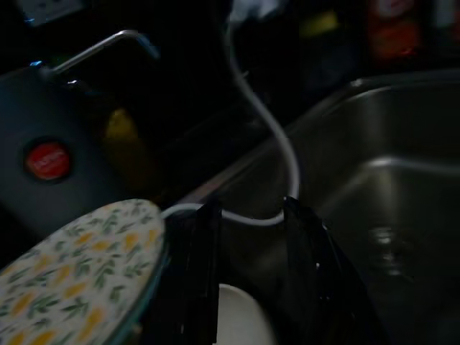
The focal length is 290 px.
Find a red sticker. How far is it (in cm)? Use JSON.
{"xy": [48, 159], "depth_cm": 28.7}
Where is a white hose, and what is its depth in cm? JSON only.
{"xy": [283, 141], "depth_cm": 55.8}
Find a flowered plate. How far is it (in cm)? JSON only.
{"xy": [74, 290], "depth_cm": 21.0}
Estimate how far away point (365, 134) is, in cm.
63.4
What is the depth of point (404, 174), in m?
0.61
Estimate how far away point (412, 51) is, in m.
0.61
